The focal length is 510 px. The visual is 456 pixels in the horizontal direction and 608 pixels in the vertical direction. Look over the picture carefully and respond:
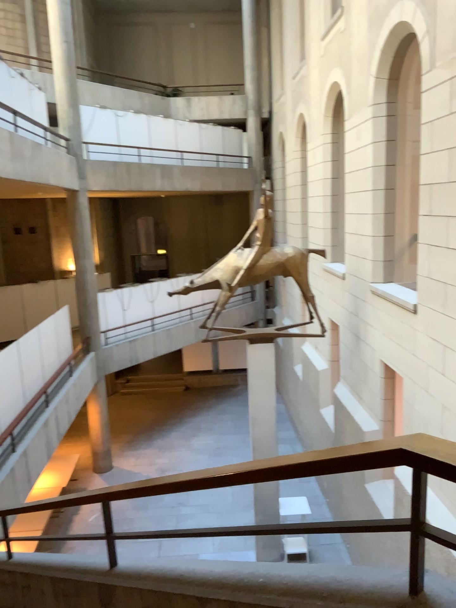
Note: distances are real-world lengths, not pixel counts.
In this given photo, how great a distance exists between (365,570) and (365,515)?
0.18 metres

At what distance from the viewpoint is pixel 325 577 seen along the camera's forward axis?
1613 millimetres

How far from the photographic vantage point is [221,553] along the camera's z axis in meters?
2.13

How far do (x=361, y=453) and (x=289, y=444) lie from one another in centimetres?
62

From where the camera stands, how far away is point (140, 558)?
9.03 feet

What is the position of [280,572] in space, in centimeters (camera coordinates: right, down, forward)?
(18, 95, 176)

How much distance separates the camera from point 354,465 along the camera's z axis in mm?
1441

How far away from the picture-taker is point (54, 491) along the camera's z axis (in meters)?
3.21

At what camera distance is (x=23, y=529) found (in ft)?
11.6

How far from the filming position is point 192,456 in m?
2.26

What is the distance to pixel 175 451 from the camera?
2.37 metres

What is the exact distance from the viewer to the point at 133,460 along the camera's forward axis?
97.1 inches

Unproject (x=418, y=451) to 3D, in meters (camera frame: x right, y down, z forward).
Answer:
(0.49, 0.39, 1.30)

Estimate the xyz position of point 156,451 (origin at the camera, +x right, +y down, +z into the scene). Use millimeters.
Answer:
(-339, 743, 2449)
